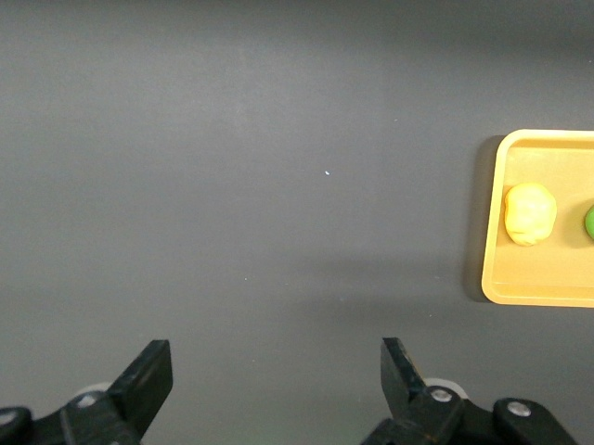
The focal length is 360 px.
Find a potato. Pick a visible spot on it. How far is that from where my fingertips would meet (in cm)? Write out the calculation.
Where the fingertips would meet: at (277, 362), depth: about 16.4 cm
Potato: at (529, 213), depth: about 50.3 cm
Ahead = object depth - fingertip depth = 50.3 - 16.4 = 33.9 cm
Right of the fingertips: about 33.4 cm
Down from the fingertips: about -8.0 cm
Distance = sqrt(ahead^2 + right^2 + down^2) = sqrt(33.9^2 + 33.4^2 + (-8.0)^2) = 48.3 cm
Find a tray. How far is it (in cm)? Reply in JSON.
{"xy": [520, 290], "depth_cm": 55.4}
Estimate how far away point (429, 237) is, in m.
0.560
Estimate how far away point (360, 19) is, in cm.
51.4
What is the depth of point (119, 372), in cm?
61.3
